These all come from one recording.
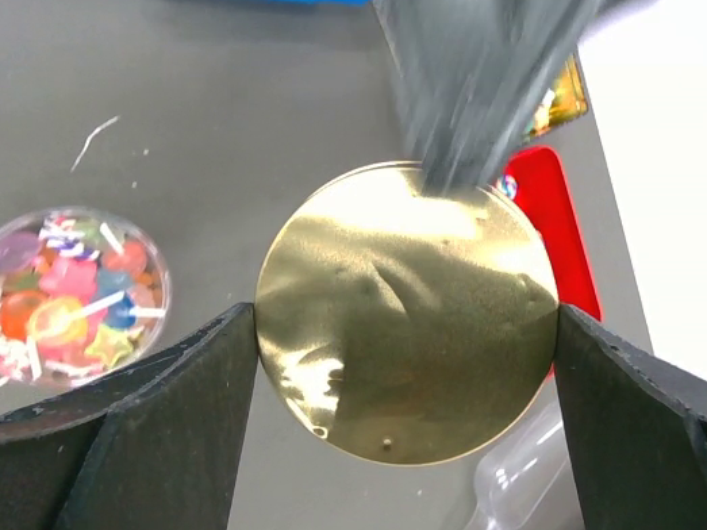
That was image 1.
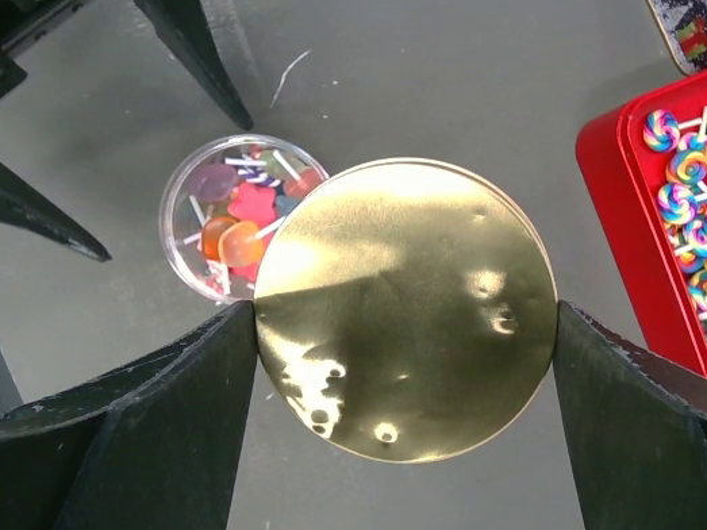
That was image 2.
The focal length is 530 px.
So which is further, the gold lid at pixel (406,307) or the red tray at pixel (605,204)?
the red tray
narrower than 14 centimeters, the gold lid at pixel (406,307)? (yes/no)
yes
